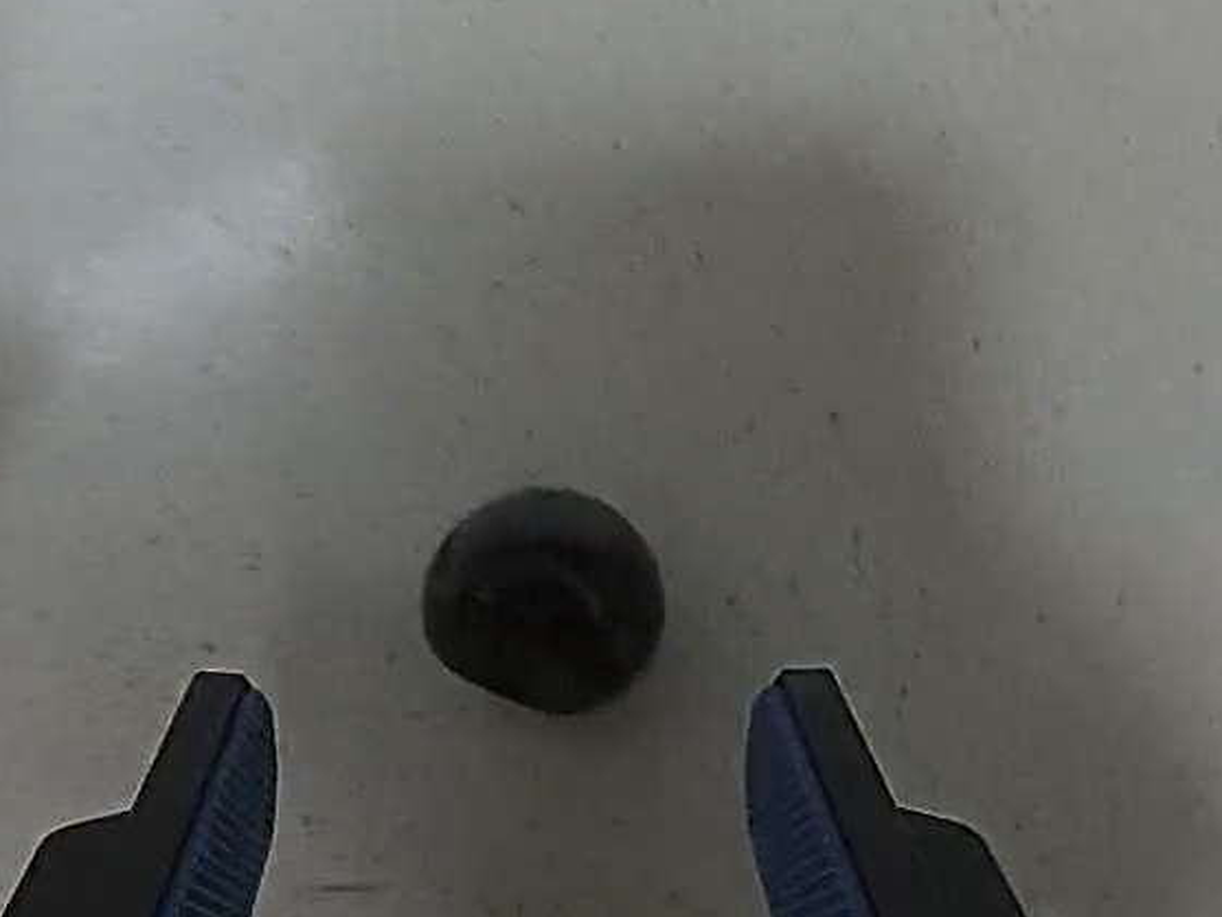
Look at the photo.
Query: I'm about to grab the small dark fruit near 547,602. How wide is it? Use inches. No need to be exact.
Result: 1 inch.
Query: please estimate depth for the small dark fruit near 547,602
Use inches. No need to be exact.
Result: 6 inches.
